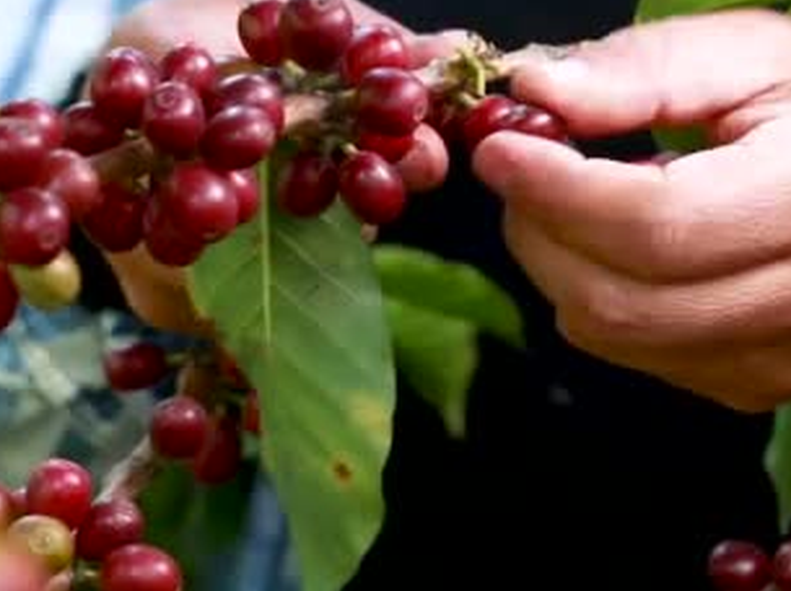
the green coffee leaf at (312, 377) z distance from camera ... 0.50 m
